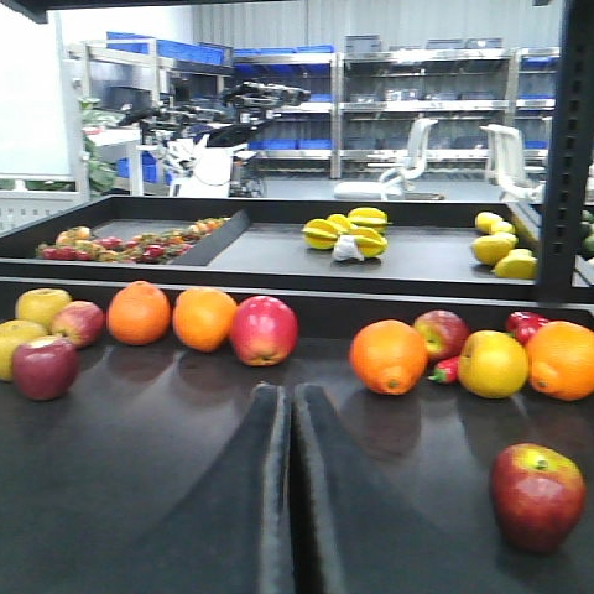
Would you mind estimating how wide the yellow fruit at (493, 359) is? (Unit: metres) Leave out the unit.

0.080

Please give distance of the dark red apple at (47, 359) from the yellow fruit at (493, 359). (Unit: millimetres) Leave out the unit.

537

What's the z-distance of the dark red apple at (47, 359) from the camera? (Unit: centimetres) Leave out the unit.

75.0

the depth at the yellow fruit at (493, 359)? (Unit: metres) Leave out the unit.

0.732

